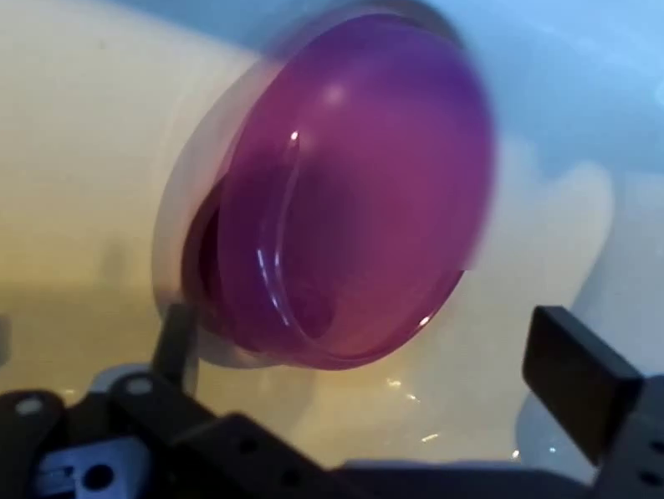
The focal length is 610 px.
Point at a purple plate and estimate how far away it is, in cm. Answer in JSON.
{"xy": [373, 172], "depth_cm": 30.1}
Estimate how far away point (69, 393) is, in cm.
29.6
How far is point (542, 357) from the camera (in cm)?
15.2
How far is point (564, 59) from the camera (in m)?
0.36
